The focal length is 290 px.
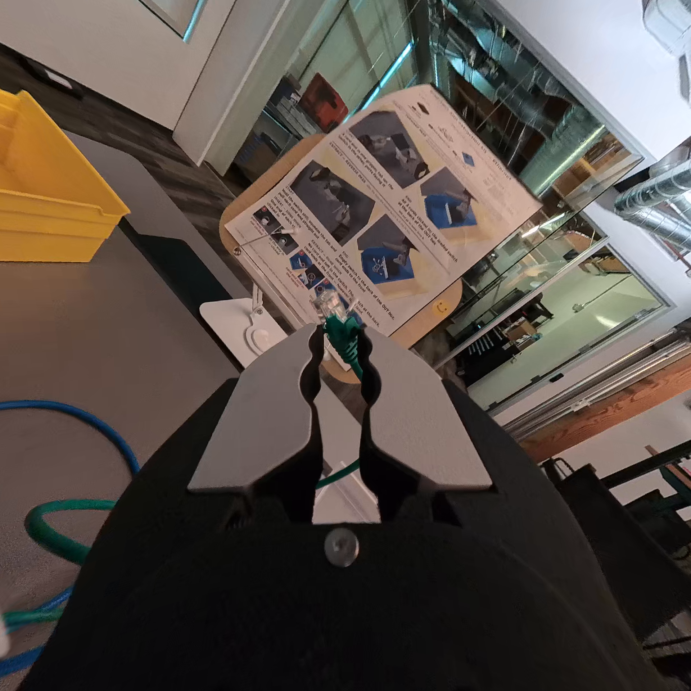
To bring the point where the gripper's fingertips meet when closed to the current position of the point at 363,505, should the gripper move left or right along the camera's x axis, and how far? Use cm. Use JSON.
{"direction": "right", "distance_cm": 2.9}

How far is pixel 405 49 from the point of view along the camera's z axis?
4314 millimetres

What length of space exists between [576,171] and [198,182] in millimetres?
4567

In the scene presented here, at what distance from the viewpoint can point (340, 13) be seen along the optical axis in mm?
3219

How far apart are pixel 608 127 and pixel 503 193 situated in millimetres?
2545

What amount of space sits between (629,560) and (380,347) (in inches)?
40.02

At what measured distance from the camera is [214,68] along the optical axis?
2.62 metres

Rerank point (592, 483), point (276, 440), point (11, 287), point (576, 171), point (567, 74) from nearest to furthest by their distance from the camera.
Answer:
1. point (276, 440)
2. point (11, 287)
3. point (592, 483)
4. point (567, 74)
5. point (576, 171)

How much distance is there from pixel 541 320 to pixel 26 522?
6024mm

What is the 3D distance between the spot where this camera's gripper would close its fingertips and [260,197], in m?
0.39

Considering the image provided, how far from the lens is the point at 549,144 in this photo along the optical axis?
11.503 feet

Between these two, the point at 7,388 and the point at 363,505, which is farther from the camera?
the point at 363,505

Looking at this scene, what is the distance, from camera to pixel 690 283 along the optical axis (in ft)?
9.59

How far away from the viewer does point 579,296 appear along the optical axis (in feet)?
14.43

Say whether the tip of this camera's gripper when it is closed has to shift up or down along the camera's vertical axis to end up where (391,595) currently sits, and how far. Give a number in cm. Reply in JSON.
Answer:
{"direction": "down", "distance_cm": 4.5}

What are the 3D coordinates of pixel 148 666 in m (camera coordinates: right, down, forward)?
(-0.026, 0.042, 0.038)

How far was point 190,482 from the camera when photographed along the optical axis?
6.5 cm

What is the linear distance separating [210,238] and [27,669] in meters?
2.36

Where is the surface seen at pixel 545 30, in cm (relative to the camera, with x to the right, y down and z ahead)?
(133.3, -209.9, 192.9)

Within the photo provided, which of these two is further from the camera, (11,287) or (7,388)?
(11,287)

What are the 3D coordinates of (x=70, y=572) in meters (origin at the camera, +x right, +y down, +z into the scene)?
(-0.207, 0.171, 0.219)

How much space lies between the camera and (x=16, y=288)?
0.32 metres

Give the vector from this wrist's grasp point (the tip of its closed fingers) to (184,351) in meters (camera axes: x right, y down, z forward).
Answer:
(-0.232, 0.015, 0.275)

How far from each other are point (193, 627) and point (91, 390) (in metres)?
0.36

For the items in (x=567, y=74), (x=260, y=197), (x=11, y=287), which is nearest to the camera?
(x=11, y=287)

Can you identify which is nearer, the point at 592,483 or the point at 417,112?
the point at 417,112

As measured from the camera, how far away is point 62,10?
6.079ft
